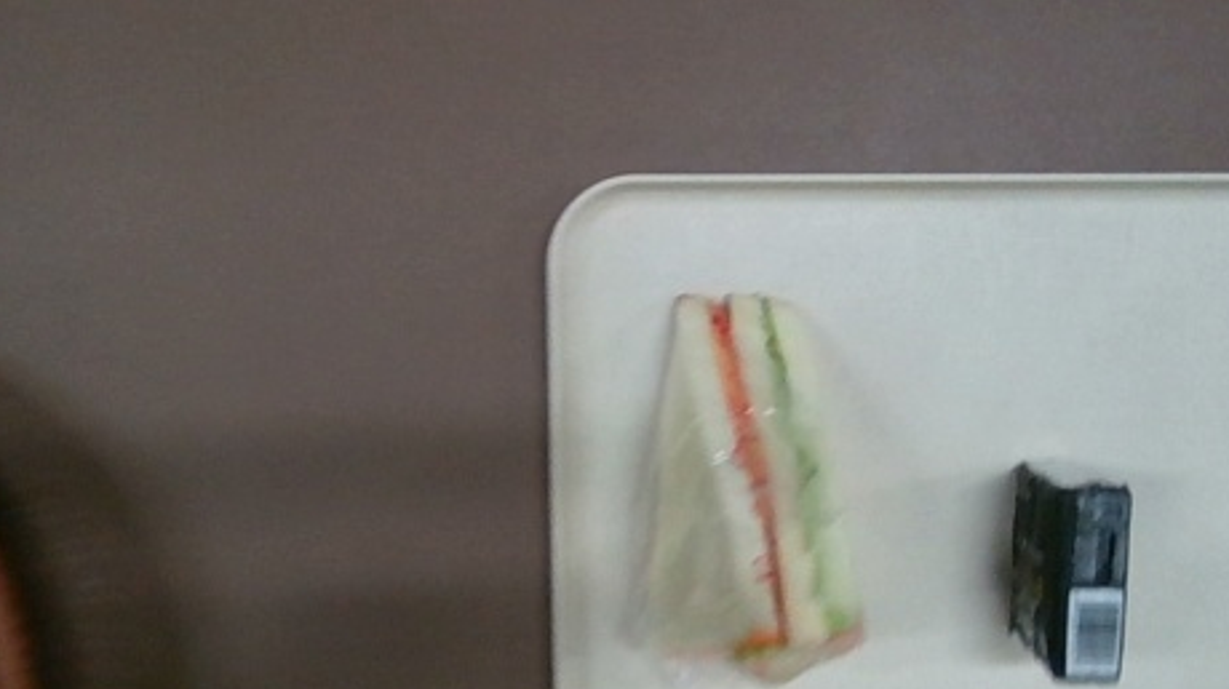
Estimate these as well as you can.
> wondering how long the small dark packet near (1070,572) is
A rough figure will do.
The length of the small dark packet near (1070,572) is about 7 centimeters.
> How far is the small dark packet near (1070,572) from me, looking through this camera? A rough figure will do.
The distance from the camera to the small dark packet near (1070,572) is 37 centimeters.
